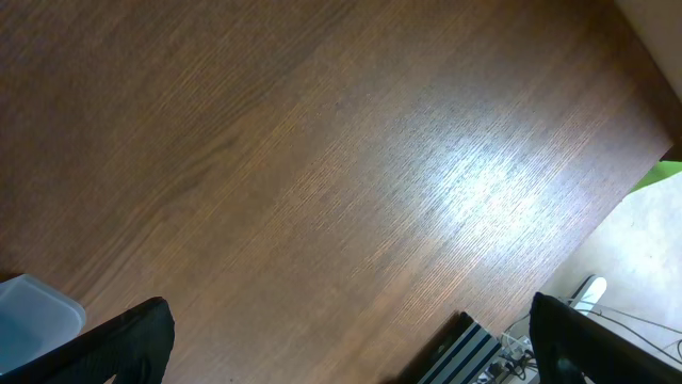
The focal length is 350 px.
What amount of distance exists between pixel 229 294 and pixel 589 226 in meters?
0.428

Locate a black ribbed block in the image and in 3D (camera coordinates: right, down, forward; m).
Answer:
(463,347), at (0.145, 0.181, 0.398)

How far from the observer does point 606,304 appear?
1.361 metres

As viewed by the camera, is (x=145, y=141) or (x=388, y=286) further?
(x=388, y=286)

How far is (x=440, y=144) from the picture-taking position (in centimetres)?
36.5

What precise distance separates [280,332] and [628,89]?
47.9 centimetres

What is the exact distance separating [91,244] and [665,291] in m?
1.941

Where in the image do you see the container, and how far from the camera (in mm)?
(31,309), 316 mm

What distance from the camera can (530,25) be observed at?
0.360 meters

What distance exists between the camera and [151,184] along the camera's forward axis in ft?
1.052

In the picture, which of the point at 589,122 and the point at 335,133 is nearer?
the point at 335,133

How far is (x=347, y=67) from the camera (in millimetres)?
334

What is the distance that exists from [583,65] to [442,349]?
1.172ft

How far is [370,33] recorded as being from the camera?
13.05 inches

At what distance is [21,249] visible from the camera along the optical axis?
0.311m

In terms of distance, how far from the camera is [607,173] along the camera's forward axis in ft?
1.342

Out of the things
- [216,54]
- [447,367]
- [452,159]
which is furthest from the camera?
[447,367]

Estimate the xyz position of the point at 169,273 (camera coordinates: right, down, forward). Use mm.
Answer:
(-165, 82, 339)

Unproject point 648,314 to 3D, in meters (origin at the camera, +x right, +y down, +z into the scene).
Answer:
(1.274, 0.506, 1.406)
